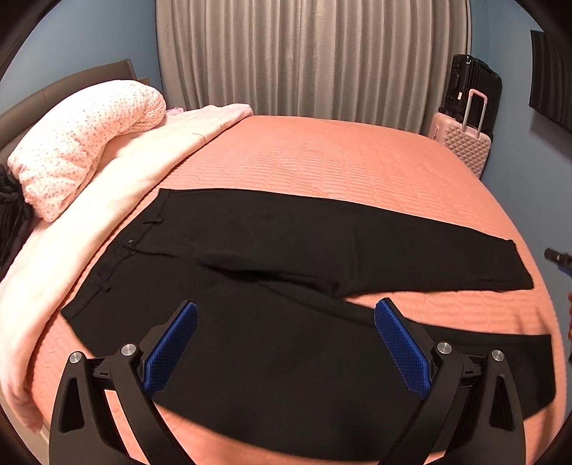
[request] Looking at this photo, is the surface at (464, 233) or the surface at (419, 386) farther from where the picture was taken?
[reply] the surface at (464, 233)
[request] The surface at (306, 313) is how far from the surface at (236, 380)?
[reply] about 11.9 cm
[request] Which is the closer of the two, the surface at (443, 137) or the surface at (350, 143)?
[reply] the surface at (350, 143)
